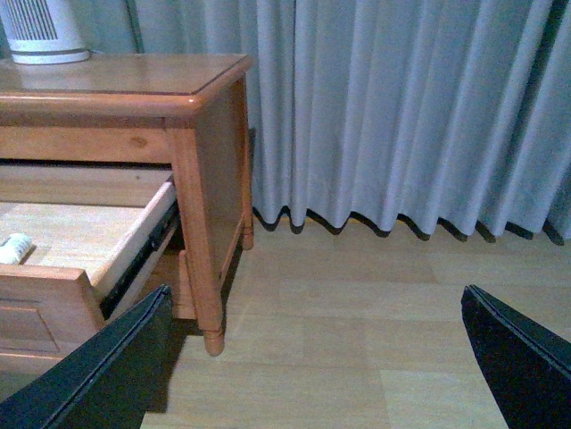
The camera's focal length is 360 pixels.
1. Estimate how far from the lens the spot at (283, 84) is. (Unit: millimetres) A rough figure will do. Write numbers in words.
eight hundred eighty-eight millimetres
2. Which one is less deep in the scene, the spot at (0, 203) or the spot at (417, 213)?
the spot at (0, 203)
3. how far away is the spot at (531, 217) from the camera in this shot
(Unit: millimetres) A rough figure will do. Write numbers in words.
nine hundred eighty-six millimetres
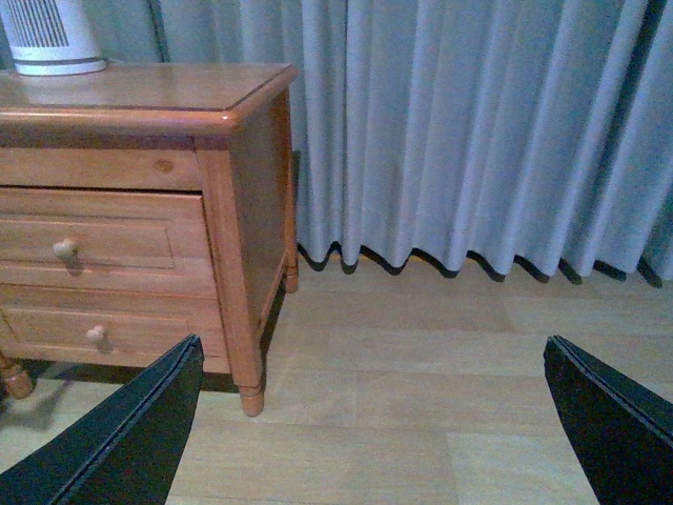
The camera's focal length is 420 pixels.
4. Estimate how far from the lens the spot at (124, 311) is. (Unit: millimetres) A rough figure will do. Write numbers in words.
five hundred sixty-one millimetres
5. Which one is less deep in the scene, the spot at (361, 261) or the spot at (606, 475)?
the spot at (606, 475)
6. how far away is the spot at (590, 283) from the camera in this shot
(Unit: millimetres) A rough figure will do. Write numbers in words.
one thousand sixty-one millimetres
